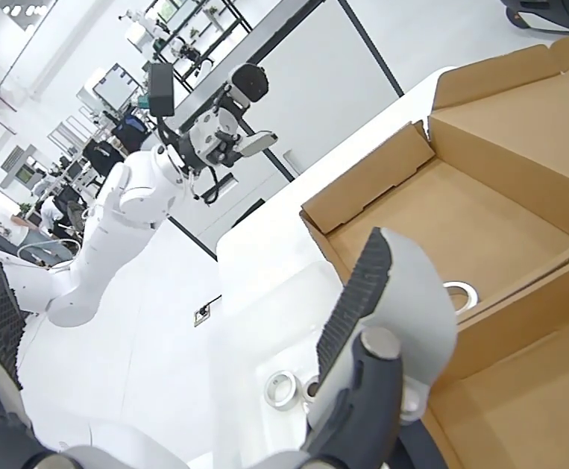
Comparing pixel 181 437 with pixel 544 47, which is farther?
pixel 181 437

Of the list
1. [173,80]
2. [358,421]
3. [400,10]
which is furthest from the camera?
[400,10]

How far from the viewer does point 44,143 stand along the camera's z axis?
534.7 cm

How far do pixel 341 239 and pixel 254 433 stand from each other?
315 millimetres

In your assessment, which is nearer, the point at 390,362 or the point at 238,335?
the point at 390,362

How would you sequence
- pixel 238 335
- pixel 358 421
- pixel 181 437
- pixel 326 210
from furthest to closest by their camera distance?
pixel 181 437 > pixel 326 210 > pixel 238 335 > pixel 358 421

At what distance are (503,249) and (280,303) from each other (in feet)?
0.845

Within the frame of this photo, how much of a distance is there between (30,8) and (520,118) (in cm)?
698.0

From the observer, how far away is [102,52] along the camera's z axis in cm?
531.4

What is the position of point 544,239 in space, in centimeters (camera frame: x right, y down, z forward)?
(26.4, 0.6, 42.8)

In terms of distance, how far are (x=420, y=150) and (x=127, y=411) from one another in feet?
6.808

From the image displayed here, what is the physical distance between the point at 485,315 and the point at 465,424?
3.97 inches

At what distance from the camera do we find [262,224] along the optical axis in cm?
79.7

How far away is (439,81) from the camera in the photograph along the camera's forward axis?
1.893 feet

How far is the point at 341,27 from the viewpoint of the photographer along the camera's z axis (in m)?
0.922

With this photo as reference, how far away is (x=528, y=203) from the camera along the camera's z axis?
45.5 centimetres

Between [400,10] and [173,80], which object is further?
[400,10]

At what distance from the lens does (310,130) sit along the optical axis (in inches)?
40.75

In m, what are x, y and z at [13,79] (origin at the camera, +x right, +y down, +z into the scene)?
(-4.451, -2.610, 5.044)

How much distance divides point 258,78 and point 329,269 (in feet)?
0.883

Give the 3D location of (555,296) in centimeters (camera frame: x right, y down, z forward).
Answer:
(22.2, 5.2, 34.3)

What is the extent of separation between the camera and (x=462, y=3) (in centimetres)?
233.1

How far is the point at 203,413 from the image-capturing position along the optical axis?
1.566 meters
